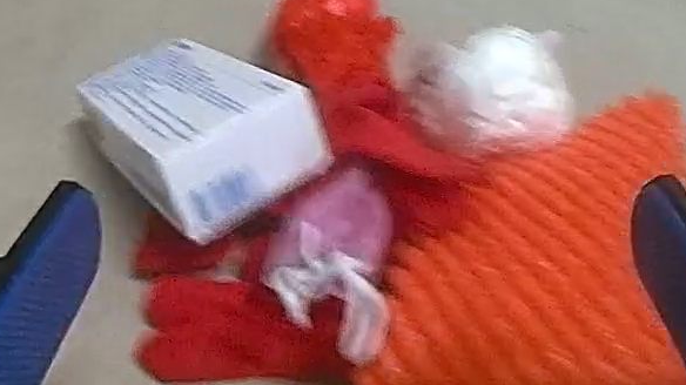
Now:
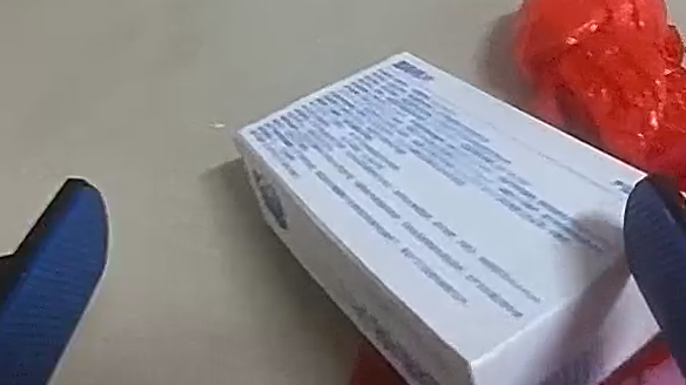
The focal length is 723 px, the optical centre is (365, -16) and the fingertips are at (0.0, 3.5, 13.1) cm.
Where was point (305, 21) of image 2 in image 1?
[137, 32]
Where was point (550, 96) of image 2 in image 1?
[284, 60]
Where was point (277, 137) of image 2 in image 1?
[92, 84]
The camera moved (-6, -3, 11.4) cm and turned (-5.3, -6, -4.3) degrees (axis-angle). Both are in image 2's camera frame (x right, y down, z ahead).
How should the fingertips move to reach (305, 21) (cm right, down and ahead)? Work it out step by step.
Match in image 1: (137, 32)
Lens distortion: too large to triangulate
Depth: about 26.7 cm
Right of the camera = (x - centre x) * depth / focal length = (305 - 365) * 26.7 / 723 = -2.2 cm
Down from the camera = (y - centre y) * depth / focal length = (21 - (-16)) * 26.7 / 723 = 1.4 cm
From the fingertips = (right, down, depth) - fingertips = (-2.2, 1.4, 26.7) - (0.0, 3.5, 13.1) = (-2.2, -2.1, 13.6) cm
Between the fingers? no
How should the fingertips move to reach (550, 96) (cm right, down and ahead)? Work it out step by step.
Match in image 1: (284, 60)
Lens distortion: small
Without the rotation = (284, 60) rotated by (5.3, 6, 4.3) degrees = (357, -11)
Shift in x = 357 - 550 = -193 px
Pixels from centre = 357 - 365 = -8 px
Depth = (focal length * move right - pixels from centre * move ahead) / shift = (723 * (-6) - (-8) * 11.4) / (-193) = (-4338 - (-91.2)) / (-193) = -4246.8 / (-193) = 22.0 cm
Right of the camera: about 5.8 cm
Down from the camera: about 3.5 cm
From the fingertips = (right, down, depth) - fingertips = (5.8, 3.5, 22.0) - (0.0, 3.5, 13.1) = (5.8, 0.0, 8.9) cm
Between the fingers? no
